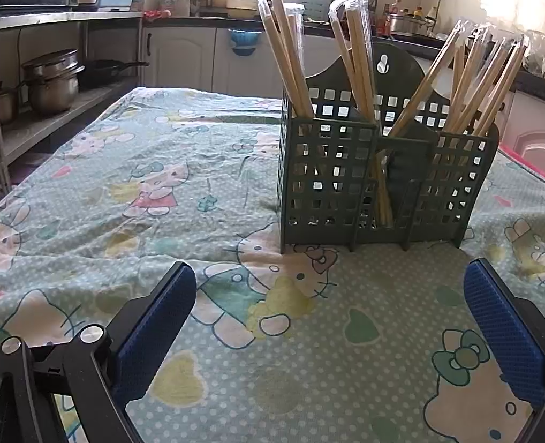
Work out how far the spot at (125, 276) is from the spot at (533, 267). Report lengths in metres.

About 0.354 metres

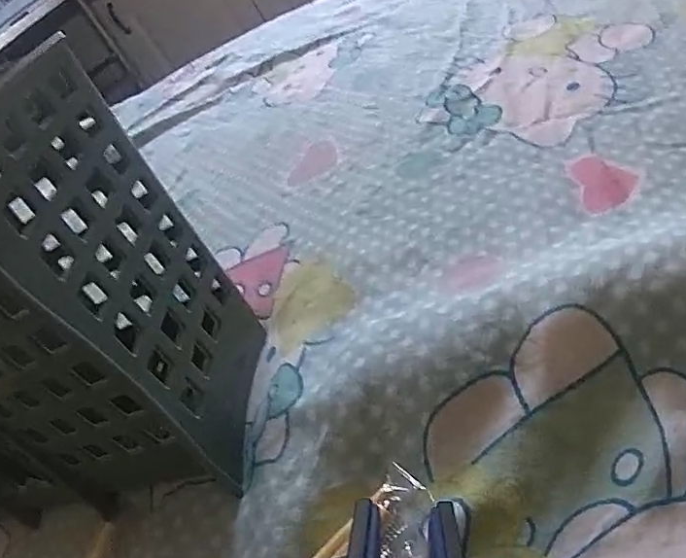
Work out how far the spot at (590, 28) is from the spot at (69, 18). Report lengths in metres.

About 1.764 metres

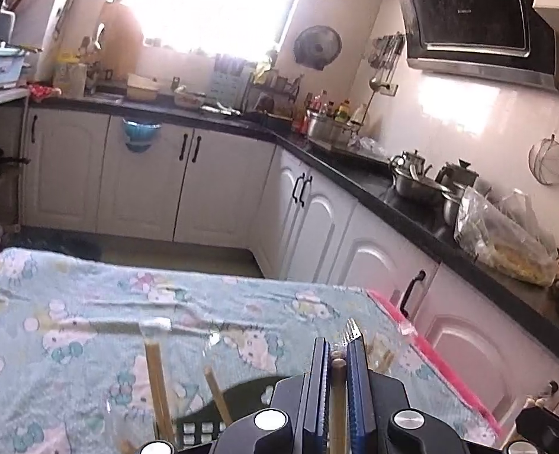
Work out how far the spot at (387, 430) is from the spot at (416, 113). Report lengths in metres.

About 1.851 metres

